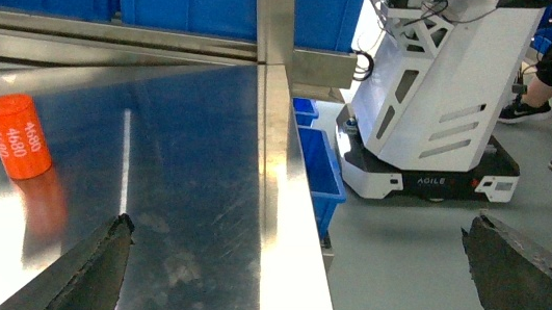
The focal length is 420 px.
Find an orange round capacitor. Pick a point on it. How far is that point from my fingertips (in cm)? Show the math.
Where the fingertips would meet: at (294, 227), depth ≈ 10.1 cm
Orange round capacitor: at (9, 113), depth ≈ 41.6 cm
Forward = object depth - fingertip depth = 41.6 - 10.1 = 31.5 cm
Right of the fingertips ≈ -25.7 cm
Down from the fingertips ≈ -4.2 cm
Distance = √(forward² + right² + down²) = √(31.5² + (-25.7)² + (-4.2)²) = 40.9 cm
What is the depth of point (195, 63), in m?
0.757
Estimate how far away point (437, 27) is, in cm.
126.8
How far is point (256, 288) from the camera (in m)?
0.331
